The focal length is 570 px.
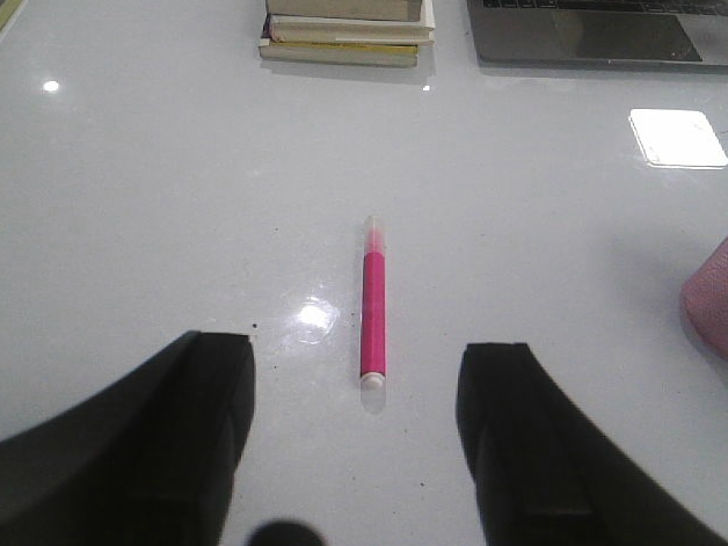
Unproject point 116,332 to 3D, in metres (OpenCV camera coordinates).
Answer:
(-0.160, 0.038, 0.373)

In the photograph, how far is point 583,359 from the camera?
37.1cm

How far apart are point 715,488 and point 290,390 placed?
0.817 feet

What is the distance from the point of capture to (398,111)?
0.512m

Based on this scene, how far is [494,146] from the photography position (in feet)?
1.601

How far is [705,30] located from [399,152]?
0.376 m

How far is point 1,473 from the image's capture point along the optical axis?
69mm

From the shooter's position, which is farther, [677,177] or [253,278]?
[677,177]

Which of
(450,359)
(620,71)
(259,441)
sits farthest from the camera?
(620,71)

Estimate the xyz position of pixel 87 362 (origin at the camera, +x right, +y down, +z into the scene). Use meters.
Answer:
(-0.172, 0.055, 0.360)

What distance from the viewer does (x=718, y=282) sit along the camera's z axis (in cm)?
35.8

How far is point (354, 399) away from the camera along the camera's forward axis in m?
0.351

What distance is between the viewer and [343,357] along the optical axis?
1.204 feet

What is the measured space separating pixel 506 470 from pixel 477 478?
0.81 inches

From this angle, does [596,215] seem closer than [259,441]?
No

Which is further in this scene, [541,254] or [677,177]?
[677,177]

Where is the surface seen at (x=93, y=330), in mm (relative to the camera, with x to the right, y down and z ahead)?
(-175, 37, 373)

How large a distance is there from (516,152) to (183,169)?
10.99 inches

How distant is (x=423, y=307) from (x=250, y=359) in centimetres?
28.6

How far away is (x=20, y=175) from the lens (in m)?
0.453

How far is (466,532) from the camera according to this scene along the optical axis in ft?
1.016

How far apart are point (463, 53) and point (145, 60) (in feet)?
1.028

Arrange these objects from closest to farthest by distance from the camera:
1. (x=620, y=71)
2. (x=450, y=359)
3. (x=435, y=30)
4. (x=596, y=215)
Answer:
(x=450, y=359) < (x=596, y=215) < (x=620, y=71) < (x=435, y=30)
